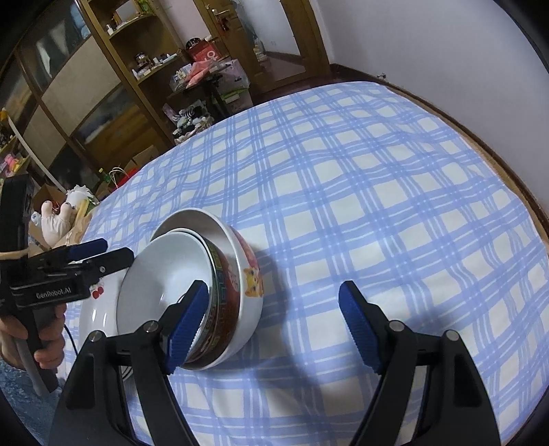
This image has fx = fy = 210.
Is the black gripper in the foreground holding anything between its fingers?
No, the gripper's fingers are open with nothing held between them.

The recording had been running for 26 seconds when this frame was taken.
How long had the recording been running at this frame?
26 seconds

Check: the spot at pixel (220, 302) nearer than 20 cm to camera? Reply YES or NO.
YES.

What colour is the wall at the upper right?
The wall is a pale whitish grey.

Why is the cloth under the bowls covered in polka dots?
The cloth doesn't have polka dots; it has a blue and white plaid pattern.

